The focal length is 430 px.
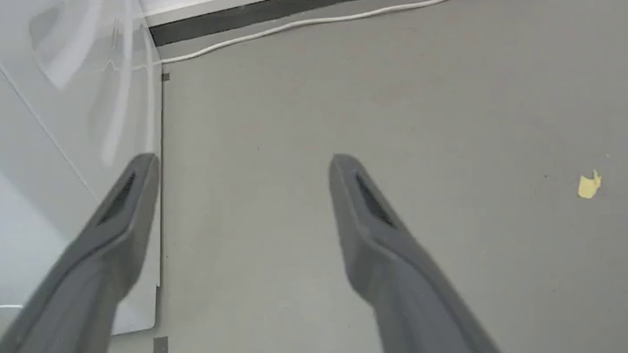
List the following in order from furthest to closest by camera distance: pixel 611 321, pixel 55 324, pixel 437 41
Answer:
pixel 437 41 → pixel 611 321 → pixel 55 324

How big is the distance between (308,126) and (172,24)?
329 mm

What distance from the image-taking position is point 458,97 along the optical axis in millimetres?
639

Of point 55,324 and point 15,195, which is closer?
point 55,324

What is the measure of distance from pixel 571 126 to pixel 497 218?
6.92 inches

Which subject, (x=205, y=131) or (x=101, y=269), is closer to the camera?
(x=101, y=269)

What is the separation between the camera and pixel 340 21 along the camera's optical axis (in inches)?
29.65

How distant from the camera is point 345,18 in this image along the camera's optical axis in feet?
2.47

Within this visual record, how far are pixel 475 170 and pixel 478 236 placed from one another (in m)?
0.09

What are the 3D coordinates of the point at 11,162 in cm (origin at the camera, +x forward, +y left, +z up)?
(21.8, 17.2, 0.7)

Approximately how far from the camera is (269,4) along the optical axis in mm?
735

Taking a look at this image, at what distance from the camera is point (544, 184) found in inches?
21.79

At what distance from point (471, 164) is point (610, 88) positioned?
9.17 inches

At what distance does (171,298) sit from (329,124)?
31.6 centimetres

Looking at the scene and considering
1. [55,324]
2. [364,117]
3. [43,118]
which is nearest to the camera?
[55,324]

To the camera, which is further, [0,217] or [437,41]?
[437,41]

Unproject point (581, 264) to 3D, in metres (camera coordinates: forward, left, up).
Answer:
(0.494, -0.266, -0.088)

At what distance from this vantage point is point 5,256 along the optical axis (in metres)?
0.27

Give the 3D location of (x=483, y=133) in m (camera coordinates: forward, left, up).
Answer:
(0.599, -0.215, 0.057)

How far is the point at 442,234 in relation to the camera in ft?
1.71

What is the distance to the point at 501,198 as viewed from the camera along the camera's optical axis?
1.784ft

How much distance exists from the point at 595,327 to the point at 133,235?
1.612 feet

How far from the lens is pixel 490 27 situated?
2.350 feet
